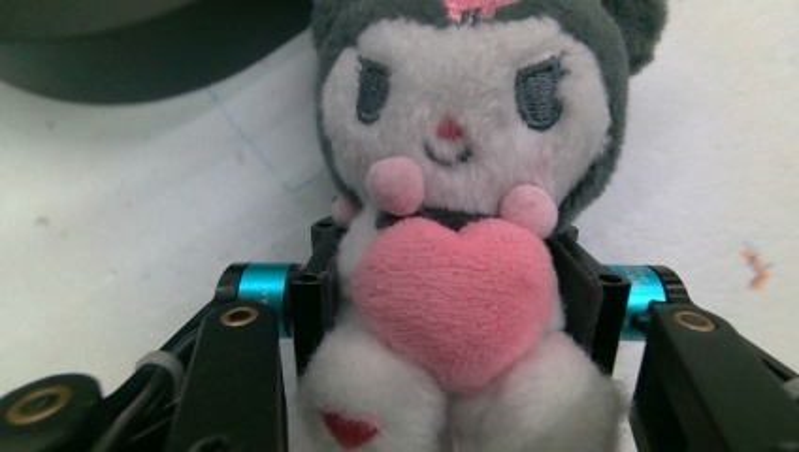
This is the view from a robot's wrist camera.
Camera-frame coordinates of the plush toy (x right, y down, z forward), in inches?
0.4, -0.8, 2.2
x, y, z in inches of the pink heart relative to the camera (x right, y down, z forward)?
0.3, 0.3, 1.9
